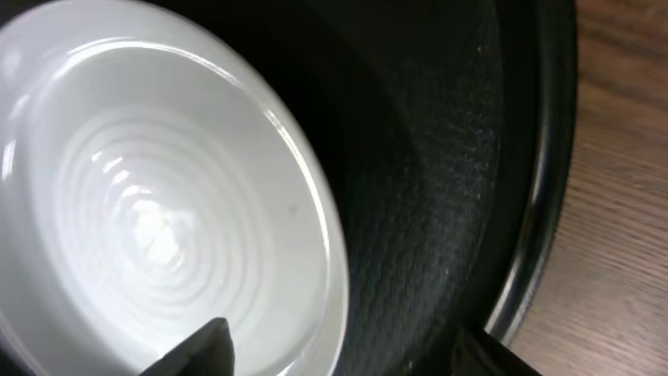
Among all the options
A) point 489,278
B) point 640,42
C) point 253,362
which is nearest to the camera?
point 640,42

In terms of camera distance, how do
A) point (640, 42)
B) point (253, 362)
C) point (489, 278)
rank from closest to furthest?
point (640, 42) → point (489, 278) → point (253, 362)

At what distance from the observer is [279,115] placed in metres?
0.144

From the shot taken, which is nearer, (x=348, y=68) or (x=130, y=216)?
(x=348, y=68)

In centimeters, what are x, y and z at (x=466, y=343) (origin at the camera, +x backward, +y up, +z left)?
(-8.5, -3.3, -2.8)

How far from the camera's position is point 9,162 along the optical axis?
189 mm

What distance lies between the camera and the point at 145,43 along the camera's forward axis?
0.506ft

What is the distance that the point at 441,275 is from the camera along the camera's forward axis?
5.62 inches

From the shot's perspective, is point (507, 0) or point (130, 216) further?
point (130, 216)

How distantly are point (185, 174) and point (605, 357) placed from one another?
16.6 centimetres

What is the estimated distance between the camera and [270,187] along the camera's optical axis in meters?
0.154

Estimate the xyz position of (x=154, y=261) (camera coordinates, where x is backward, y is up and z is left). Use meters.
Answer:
(-0.182, -0.033, 0.080)

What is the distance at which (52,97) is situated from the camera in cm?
17.5

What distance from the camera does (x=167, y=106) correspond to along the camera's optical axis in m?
0.159

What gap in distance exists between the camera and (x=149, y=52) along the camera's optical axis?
0.155m

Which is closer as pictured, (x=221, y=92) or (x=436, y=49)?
(x=436, y=49)

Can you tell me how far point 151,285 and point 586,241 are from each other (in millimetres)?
176

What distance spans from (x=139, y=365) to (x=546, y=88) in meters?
0.213

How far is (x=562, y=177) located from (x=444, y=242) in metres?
0.043

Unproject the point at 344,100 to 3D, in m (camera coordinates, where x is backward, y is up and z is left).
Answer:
(-0.140, 0.030, -0.004)

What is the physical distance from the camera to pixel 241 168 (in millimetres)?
156

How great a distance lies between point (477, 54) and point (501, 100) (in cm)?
1.6

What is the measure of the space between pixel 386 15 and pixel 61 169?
0.518ft
